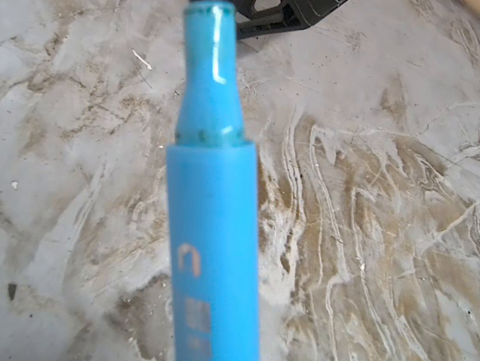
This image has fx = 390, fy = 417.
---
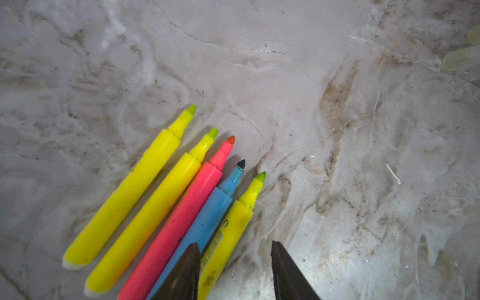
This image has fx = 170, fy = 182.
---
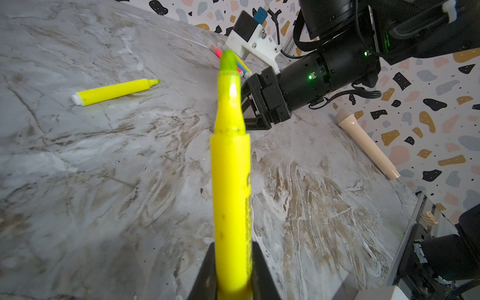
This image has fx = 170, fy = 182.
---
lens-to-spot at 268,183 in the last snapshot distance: 10.8 inches
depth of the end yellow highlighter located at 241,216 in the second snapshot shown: 4.4 inches
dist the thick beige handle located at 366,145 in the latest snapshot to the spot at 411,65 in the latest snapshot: 10.8 inches
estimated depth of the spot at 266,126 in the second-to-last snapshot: 5.3 inches
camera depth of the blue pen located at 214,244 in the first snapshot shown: 2.3 inches
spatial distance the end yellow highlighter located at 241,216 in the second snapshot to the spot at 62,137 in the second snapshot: 5.6 inches
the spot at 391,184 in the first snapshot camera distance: 10.7 inches
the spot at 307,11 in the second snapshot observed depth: 6.0 inches
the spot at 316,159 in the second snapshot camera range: 5.3 inches
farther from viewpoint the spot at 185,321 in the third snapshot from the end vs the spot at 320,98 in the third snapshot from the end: the spot at 320,98 in the third snapshot from the end
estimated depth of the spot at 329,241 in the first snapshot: 9.1 inches
